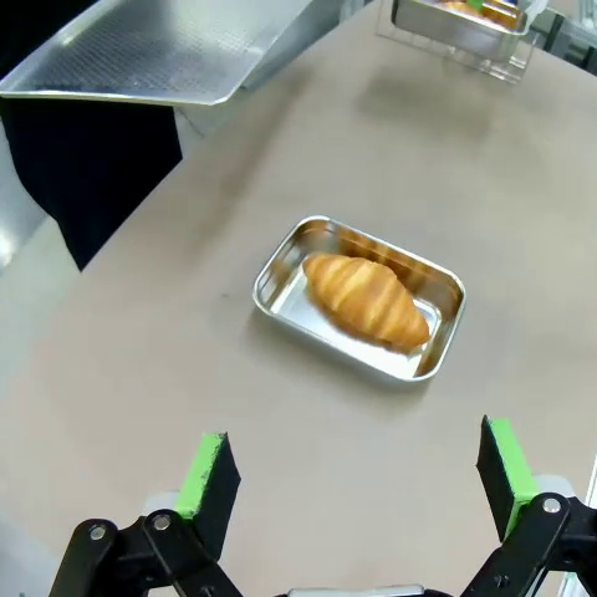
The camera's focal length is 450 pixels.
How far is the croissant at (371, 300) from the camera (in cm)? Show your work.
Real size: about 13.1 cm
Endpoints: (306, 276), (425, 321)
Apparent size = sqrt((425 - 306)^2 + (321 - 276)^2) = 127 px
Depth = focal length * real size / apparent size = 450 * 13.1 / 127 = 46.4 cm
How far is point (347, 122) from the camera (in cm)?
62.7
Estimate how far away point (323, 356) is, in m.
0.445
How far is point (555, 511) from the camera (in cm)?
9.3
